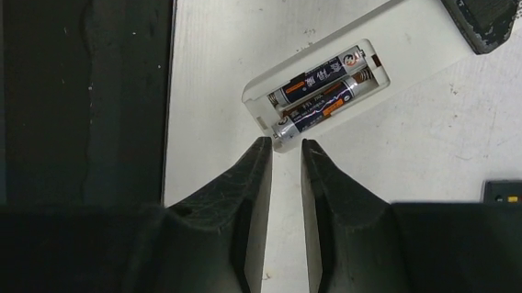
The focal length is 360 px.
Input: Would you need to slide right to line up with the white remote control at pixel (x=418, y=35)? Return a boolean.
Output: true
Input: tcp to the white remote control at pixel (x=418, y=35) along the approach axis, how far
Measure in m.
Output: 0.042
